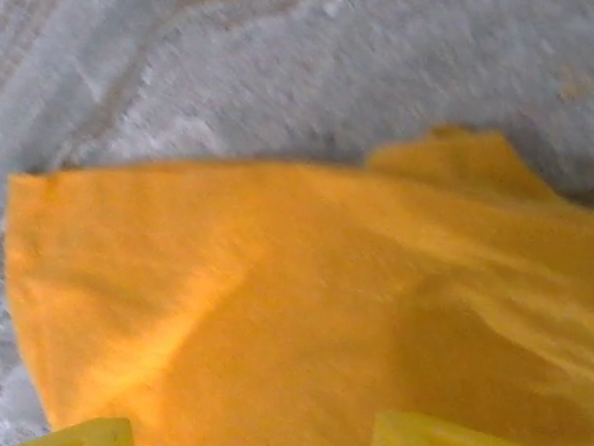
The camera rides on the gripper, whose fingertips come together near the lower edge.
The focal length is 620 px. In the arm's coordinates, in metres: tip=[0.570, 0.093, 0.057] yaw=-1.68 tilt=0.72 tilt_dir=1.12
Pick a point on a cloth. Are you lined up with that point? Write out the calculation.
Cloth: at (241, 308)
Going straight down, the gripper lands at: (335, 382)
Error right in the image ≈ -0.023 m
Error up in the image ≈ 0.009 m
Image right, in the arm's axes = (cos(yaw), sin(yaw)) = (cos(-1.68), sin(-1.68)) = (-0.109, -0.994)
Image up, in the arm's axes = (-sin(yaw), cos(yaw)) = (0.994, -0.109)
Move = error right × image right + error up × image up = -0.023 × (-0.109, -0.994) + 0.009 × (0.994, -0.109) = (0.011, 0.022) m
Goal = tip + move = (0.570, 0.093) + (0.011, 0.022) = (0.581, 0.115) m
Length of the move = √(0.011² + 0.022²) = 0.025 m
Lined up (within 0.02 m)? 0.025 ≥ 0.02, so no
